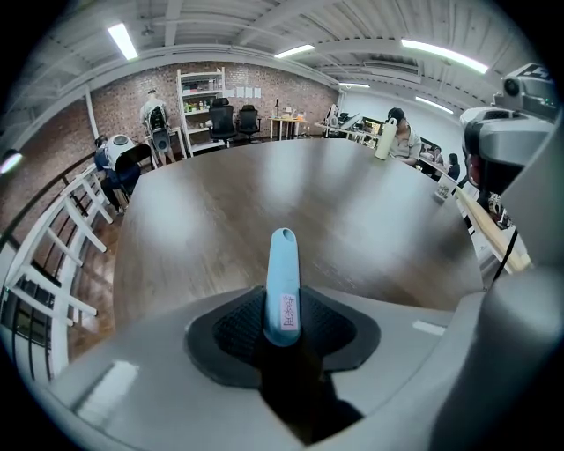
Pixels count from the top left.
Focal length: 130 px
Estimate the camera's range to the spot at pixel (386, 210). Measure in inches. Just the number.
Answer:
8.7
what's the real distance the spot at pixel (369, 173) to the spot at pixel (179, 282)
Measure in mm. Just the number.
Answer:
506
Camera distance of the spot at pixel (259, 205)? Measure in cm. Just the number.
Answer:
20.4
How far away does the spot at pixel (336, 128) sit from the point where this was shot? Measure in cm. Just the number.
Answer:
181.5
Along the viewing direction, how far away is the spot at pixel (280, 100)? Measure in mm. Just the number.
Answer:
3596
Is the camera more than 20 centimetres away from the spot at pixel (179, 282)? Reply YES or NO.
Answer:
NO
